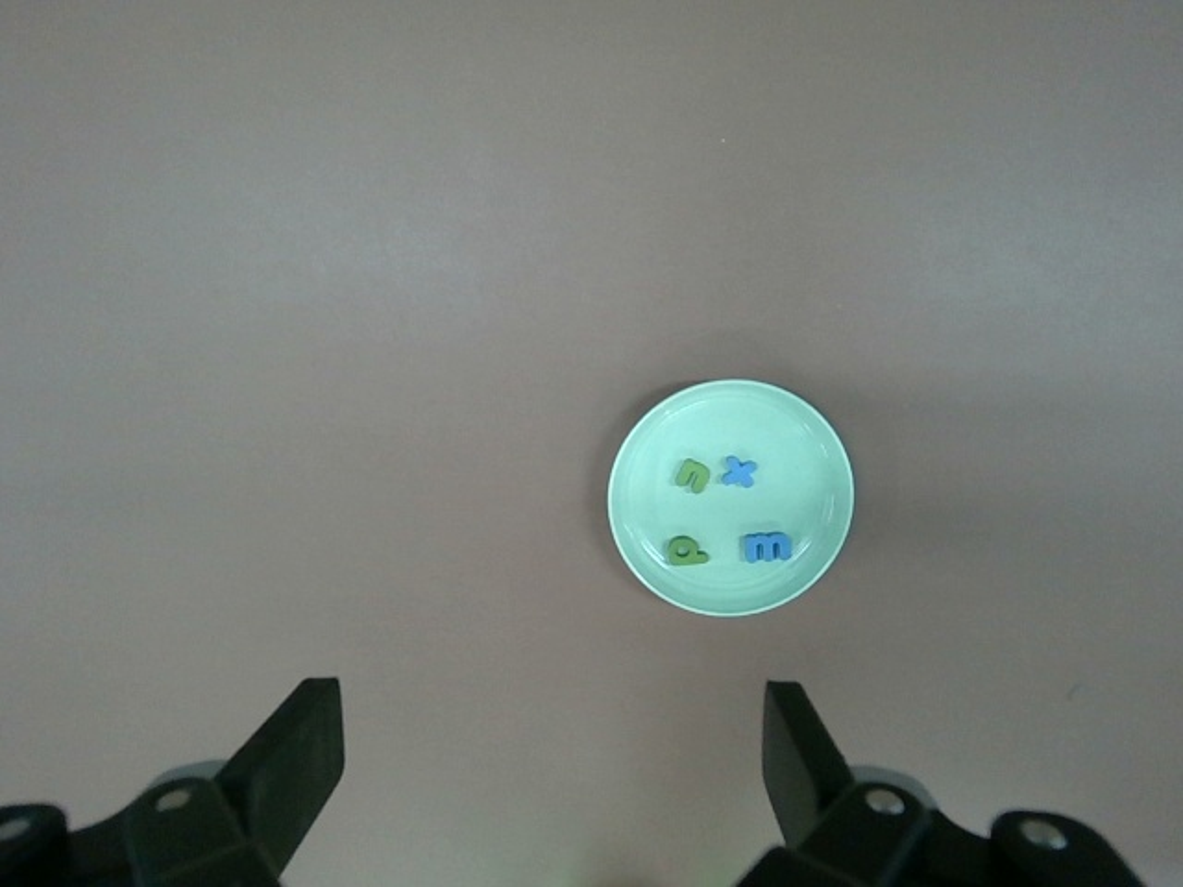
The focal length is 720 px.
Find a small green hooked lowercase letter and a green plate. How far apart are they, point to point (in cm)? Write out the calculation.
Small green hooked lowercase letter: pixel (692, 475), depth ≈ 60.5 cm
Green plate: pixel (732, 481), depth ≈ 60.6 cm
Offset in the image plane ≈ 3.5 cm
Depth offset = 60.6 − 60.5 = 0.1 cm
Straight-line distance = √(offset in the image plane² + depth offset²) = √(3.5² + 0.1²) = 3.5 cm
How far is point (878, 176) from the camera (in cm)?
56.2
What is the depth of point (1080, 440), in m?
0.597
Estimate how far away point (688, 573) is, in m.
0.621
